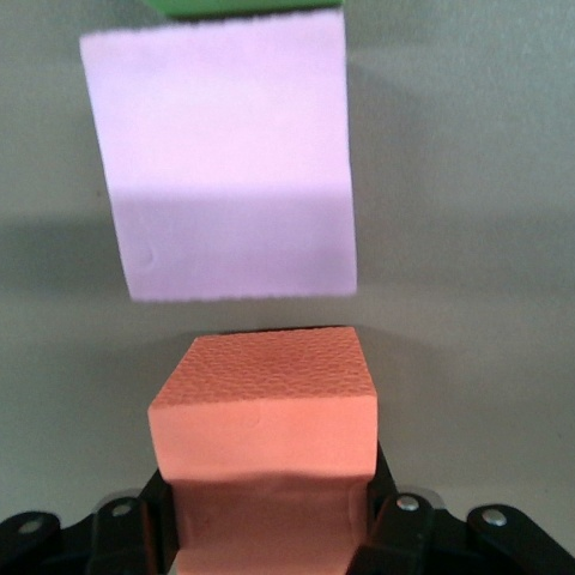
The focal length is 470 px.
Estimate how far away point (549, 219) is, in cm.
16.3
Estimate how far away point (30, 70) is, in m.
0.158
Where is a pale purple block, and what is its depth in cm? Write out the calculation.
Pixel: (222, 116)
Edge pixels: (105, 168), (347, 151)
Apparent span = √((347 − 105)² + (168 − 151)²) = 243 px
Real span ≈ 5.8 cm
Depth = focal length × real span / apparent span = 470 × 5.8 / 243 = 11.2 cm
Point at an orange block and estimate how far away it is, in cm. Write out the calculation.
Pixel: (264, 416)
Edge pixels: (157, 460), (375, 448)
Apparent span = √((375 − 157)² + (460 − 448)²) = 218 px
Real span ≈ 5.7 cm
Depth = focal length × real span / apparent span = 470 × 5.7 / 218 = 12.3 cm
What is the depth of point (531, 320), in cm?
17.5
